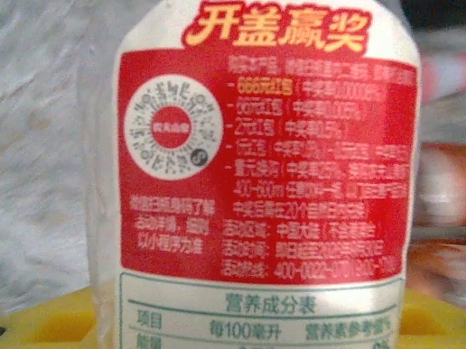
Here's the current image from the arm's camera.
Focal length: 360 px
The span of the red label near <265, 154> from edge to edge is four centimetres.
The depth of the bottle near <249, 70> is five centimetres.
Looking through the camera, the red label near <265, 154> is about five centimetres away.
